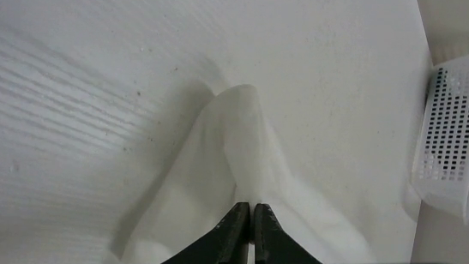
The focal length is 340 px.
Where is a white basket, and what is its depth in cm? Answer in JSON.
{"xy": [445, 168], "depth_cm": 63.6}
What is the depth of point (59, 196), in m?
0.146
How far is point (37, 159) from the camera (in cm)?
13.7
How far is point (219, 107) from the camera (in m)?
0.191
